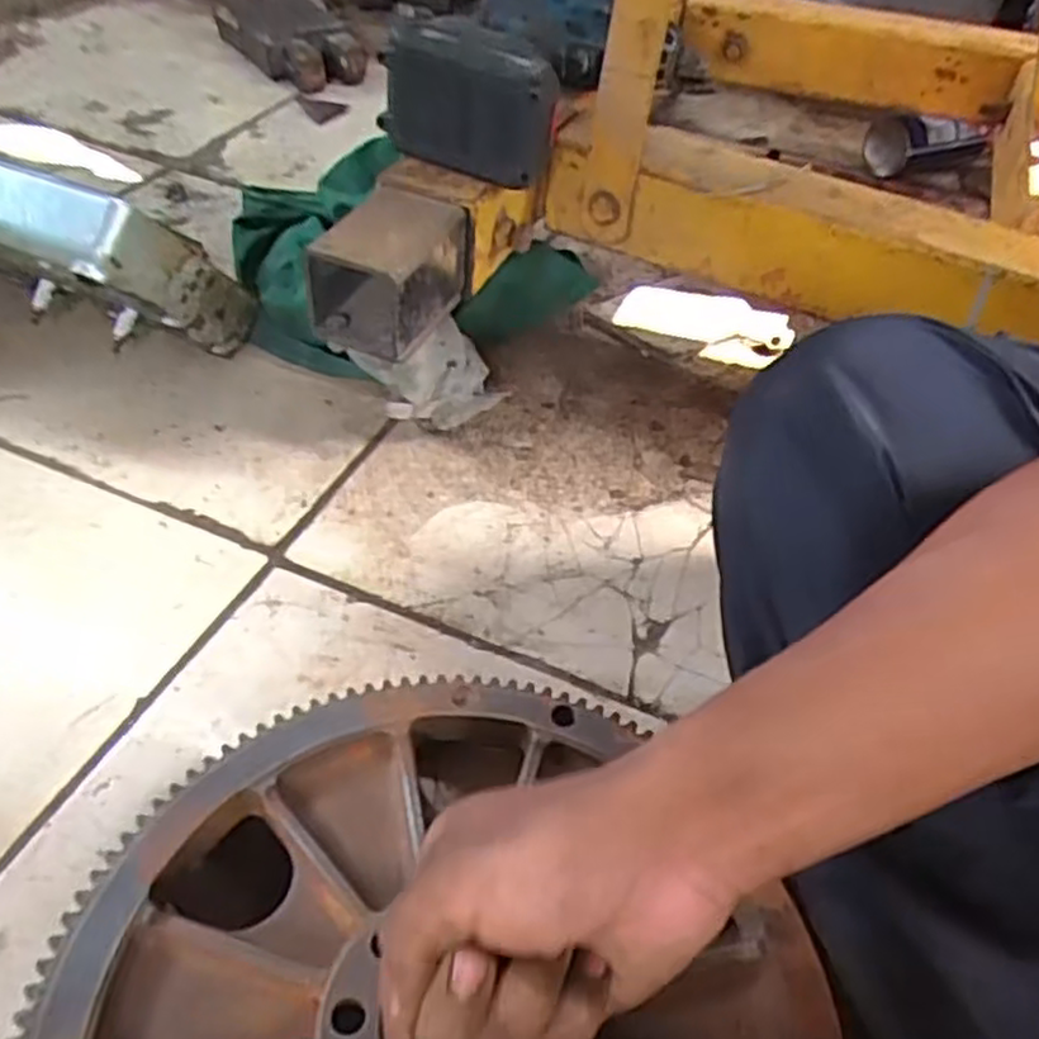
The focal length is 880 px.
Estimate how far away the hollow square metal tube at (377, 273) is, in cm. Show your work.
Edge pixels: (387, 187), (387, 361)
Real size ≈ 11.0 cm
Size in the image = 361 − 187 = 174 px
Distance from the camera = focal length × real size / size in the image = 880 × 11.0 / 174 = 55.6 cm
